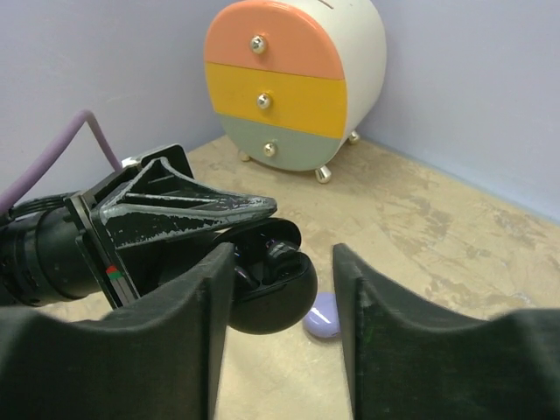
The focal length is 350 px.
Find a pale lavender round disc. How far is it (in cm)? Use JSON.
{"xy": [321, 323], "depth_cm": 35.1}
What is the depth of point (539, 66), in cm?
40.1
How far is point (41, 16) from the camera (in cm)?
44.9
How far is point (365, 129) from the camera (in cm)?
66.0
